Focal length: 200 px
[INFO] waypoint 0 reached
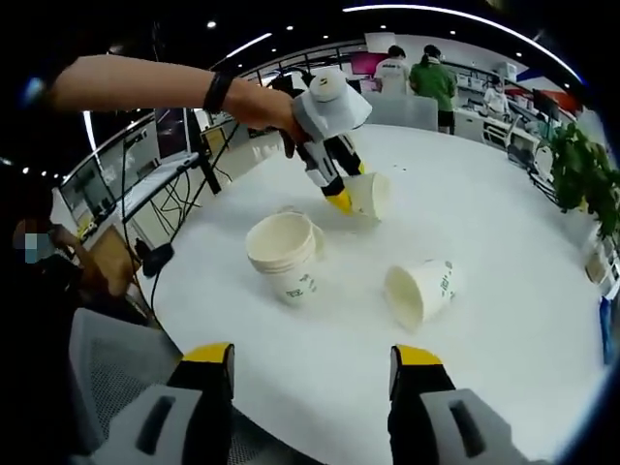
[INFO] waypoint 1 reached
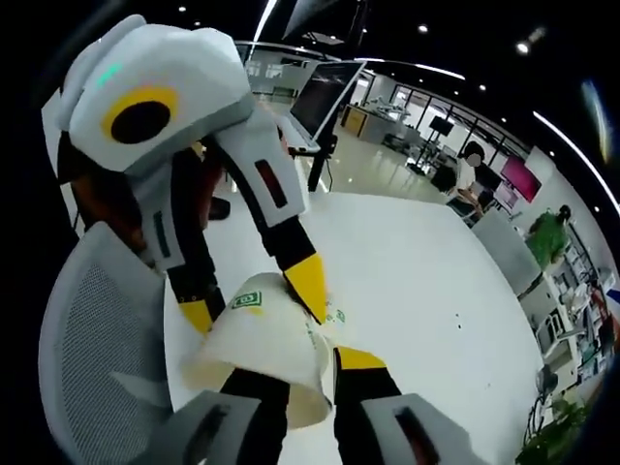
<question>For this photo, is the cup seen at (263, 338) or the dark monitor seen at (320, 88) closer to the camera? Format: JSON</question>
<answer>{"result": "cup"}</answer>
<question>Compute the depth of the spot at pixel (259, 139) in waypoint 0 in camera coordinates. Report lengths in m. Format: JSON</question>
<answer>{"result_m": 4.390}</answer>
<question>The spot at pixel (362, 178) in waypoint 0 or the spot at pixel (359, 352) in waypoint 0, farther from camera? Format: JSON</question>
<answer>{"result": "spot at pixel (362, 178) in waypoint 0"}</answer>
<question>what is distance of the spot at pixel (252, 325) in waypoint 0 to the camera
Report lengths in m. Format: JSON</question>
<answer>{"result_m": 0.248}</answer>
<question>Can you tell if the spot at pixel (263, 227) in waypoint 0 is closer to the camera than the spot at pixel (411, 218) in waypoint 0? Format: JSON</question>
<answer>{"result": true}</answer>
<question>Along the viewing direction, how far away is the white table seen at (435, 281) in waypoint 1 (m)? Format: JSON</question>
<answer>{"result_m": 0.464}</answer>
